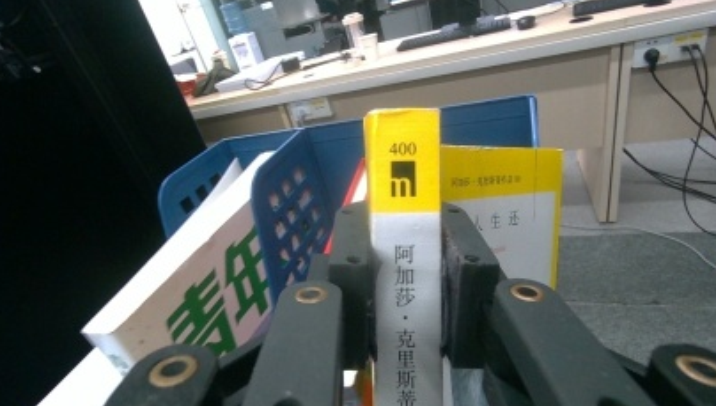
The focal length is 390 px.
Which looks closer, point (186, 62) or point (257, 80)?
point (257, 80)

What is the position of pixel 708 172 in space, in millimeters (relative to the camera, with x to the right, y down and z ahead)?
(1459, -126, 1574)

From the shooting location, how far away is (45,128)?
1.25 meters

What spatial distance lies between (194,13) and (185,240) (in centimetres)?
492.1

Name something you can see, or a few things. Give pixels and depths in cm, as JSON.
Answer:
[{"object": "yellow-and-white book", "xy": [406, 286], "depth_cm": 8.6}]

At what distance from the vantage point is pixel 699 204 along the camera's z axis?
1.43 meters

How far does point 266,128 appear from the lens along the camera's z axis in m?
1.68

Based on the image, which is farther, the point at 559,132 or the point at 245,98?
the point at 245,98

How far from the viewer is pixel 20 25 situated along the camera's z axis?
1.16m

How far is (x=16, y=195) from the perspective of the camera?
1183 mm

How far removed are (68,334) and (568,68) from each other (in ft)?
6.20

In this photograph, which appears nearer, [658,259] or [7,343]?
[7,343]

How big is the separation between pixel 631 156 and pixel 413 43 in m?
1.13

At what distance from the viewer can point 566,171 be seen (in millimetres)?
1852

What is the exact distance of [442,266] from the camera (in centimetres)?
8.6

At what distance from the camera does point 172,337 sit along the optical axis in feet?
0.62

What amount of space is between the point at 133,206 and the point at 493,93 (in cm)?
142.8

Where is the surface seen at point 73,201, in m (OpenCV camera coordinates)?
(-0.978, -0.006, 1.328)
